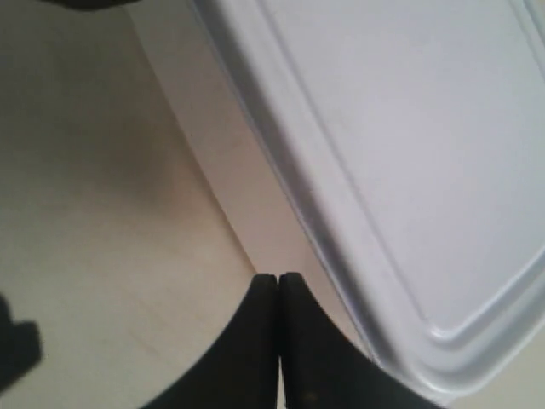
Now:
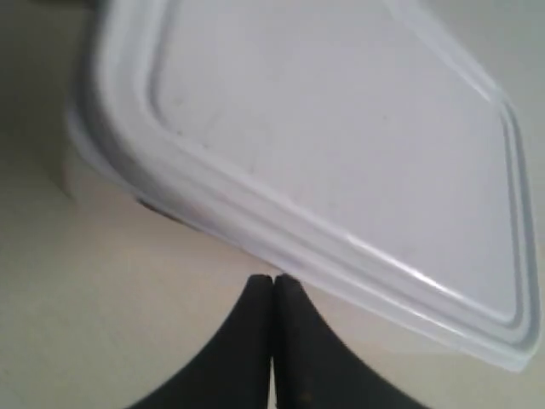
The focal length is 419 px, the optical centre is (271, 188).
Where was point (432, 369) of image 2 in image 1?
out of view
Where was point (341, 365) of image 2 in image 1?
on the gripper
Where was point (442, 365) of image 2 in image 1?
out of view
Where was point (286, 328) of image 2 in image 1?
on the gripper
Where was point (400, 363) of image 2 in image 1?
out of view
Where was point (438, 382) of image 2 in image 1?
out of view
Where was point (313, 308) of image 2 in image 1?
on the gripper
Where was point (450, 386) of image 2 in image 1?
out of view
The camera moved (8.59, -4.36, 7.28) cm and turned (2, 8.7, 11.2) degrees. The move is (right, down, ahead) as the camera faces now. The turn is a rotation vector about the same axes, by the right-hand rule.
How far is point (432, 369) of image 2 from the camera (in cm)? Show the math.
Match in image 1: out of view, so can't triangulate
Depth by eye ≈ 21.5 cm
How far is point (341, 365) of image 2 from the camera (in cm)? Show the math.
Match in image 1: it moves with the camera, so can't triangulate
Depth by eye ≈ 7.3 cm
